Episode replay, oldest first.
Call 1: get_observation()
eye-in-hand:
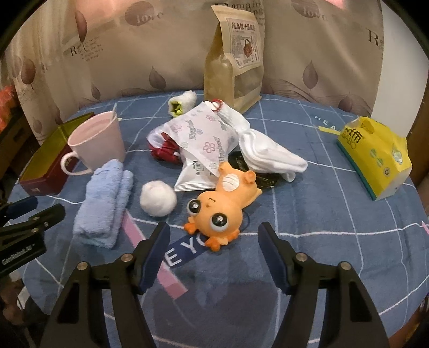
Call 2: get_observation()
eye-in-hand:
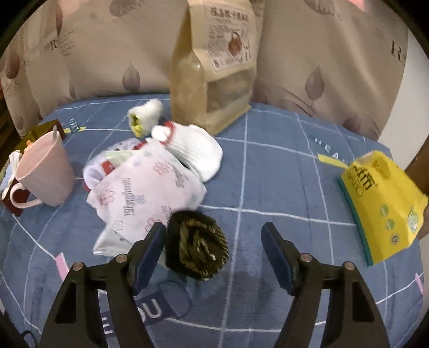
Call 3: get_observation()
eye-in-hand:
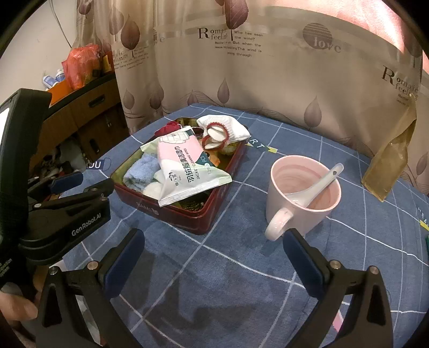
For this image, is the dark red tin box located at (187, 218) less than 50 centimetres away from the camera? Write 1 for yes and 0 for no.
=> 1
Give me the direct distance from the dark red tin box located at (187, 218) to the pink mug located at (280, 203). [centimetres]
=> 10.9 centimetres.
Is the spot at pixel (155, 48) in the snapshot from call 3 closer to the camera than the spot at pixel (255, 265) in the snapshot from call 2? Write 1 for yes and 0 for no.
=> 0
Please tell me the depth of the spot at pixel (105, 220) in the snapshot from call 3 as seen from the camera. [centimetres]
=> 11.2 centimetres.
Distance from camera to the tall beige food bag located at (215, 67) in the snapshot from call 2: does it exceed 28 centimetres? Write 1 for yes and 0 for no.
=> 0
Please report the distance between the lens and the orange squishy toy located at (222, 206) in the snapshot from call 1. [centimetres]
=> 14.7 centimetres.
